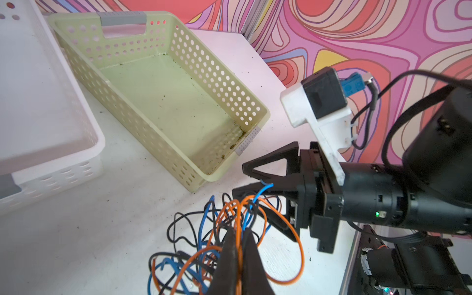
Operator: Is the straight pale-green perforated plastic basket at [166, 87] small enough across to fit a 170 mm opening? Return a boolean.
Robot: false
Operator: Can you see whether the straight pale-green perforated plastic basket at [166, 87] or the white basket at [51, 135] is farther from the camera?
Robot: the straight pale-green perforated plastic basket
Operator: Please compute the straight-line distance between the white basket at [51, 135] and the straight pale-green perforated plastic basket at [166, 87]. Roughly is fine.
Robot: 19 cm
